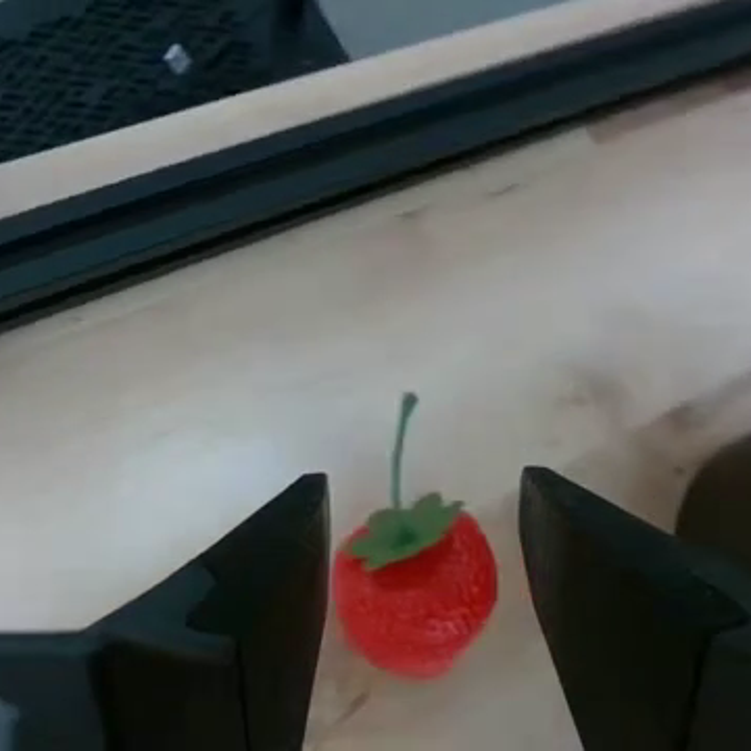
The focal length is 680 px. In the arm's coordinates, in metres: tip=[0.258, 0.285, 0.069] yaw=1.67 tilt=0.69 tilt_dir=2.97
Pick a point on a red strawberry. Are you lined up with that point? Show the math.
Red strawberry: at (416, 595)
Going straight down, the gripper lands at: (339, 539)
Gap right in the image ≈ 0.008 m
Gap up in the image ≈ -0.015 m
Image right, in the arm's axes = (cos(yaw), sin(yaw)) = (cos(1.67), sin(1.67)) = (-0.099, 0.995)
Image up, in the arm's axes = (-sin(yaw), cos(yaw)) = (-0.995, -0.099)
Move = gap right × image right + gap up × image up = 0.008 × (-0.099, 0.995) + (-0.015) × (-0.995, -0.099) = (0.014, 0.009) m
Goal = tip + move = (0.258, 0.285) + (0.014, 0.009) = (0.272, 0.294) m
Distance to move = √(0.014² + 0.009²) = 0.017 m
Lined up (within 0.02 m)? 0.017 < 0.02, so yes
